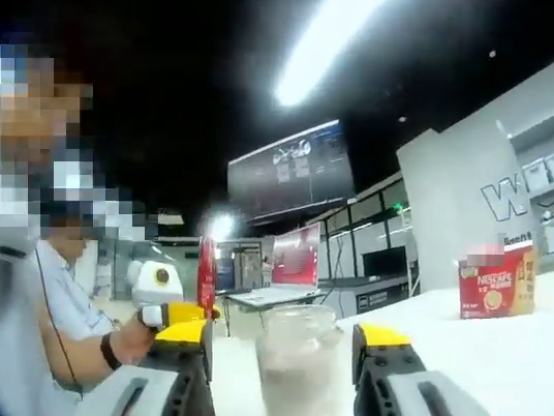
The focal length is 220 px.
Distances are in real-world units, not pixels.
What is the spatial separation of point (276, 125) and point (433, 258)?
2564 millimetres

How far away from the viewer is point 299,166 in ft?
2.894

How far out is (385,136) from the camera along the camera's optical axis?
2629 mm

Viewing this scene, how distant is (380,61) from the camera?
1568 millimetres

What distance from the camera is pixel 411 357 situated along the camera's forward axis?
58 mm

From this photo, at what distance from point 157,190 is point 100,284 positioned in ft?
10.339

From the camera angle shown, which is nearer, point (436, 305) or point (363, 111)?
point (436, 305)

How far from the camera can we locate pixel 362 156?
316.7cm

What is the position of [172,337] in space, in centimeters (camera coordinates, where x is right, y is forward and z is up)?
(-5.1, 8.2, -6.1)

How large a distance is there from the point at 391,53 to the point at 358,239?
380.3cm

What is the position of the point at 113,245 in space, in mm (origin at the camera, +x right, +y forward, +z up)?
(-4321, 4490, -901)

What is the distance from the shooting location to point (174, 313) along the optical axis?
0.200 m

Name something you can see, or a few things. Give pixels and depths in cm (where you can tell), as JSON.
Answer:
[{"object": "red pouch", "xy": [206, 275], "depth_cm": 21.4}, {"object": "cup", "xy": [303, 374], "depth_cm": 12.4}, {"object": "open laptop", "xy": [297, 263], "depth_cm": 85.1}, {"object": "box", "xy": [495, 283]}]

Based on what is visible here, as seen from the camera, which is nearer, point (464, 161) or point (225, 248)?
point (464, 161)

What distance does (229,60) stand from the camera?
166.5 centimetres

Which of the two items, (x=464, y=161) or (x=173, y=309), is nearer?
(x=173, y=309)

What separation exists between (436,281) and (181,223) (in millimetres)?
5157

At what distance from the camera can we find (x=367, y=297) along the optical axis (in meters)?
2.120
